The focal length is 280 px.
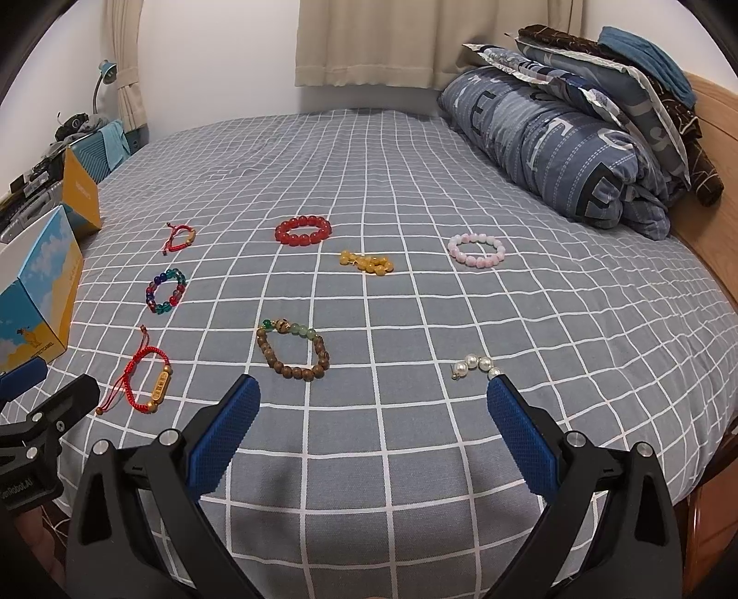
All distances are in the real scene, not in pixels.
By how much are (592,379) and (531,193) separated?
0.531m

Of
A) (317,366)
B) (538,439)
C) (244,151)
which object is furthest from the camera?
(244,151)

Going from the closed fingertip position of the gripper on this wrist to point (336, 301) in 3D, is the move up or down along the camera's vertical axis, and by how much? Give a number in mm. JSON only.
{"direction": "up", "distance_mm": 35}

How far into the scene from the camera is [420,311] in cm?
25.9

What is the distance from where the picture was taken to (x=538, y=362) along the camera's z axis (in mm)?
218

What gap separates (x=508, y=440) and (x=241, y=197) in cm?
54.1

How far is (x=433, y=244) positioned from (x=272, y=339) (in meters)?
0.220

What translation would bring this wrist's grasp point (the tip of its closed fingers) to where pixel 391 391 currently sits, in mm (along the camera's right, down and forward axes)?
(9, 30, 68)

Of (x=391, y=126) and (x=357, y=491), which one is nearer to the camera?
(x=357, y=491)

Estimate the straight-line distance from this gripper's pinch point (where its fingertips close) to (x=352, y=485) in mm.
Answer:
75

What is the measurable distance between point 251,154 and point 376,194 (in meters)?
0.516

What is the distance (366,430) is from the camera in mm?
172

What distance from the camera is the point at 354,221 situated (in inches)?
15.09

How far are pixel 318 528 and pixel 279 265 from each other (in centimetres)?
25.4

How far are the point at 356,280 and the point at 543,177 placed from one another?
0.490 metres

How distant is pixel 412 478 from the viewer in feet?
0.474

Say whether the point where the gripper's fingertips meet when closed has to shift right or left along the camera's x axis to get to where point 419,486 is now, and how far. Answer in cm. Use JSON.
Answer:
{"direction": "right", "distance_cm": 2.4}

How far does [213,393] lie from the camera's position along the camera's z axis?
0.589 ft

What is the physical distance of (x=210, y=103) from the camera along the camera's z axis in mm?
883

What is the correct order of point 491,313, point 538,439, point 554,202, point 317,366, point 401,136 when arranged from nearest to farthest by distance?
point 538,439 → point 317,366 → point 491,313 → point 554,202 → point 401,136

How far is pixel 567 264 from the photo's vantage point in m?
0.323

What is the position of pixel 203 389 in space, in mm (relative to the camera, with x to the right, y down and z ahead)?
(-133, 69, 181)

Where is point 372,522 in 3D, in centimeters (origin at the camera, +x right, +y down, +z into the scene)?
(-0.3, 12.5, 12.3)

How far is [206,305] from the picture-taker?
0.809 feet

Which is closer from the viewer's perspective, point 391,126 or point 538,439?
point 538,439

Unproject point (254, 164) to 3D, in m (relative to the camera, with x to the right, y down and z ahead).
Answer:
(-0.324, -0.357, 0.638)

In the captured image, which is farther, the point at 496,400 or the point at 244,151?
the point at 244,151
